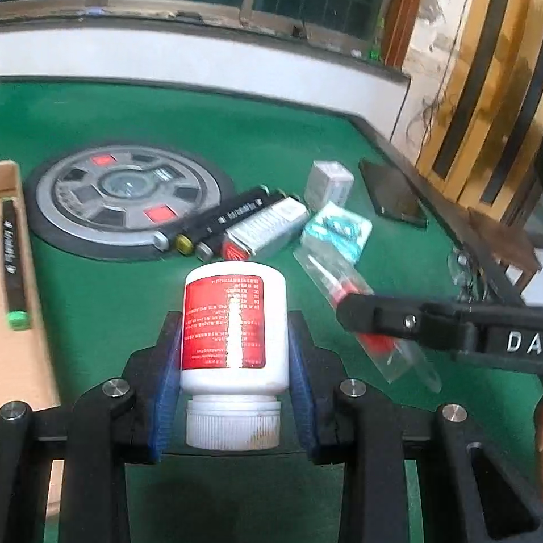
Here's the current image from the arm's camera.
The real width of the white bottle @ [234, 309] is roughly 33 millimetres.
Measured from the camera, the white lid @ [218, 421] is 90 millimetres away.
Seen from the camera, the white bottle @ [234, 309] lies at a depth of 105 millimetres.
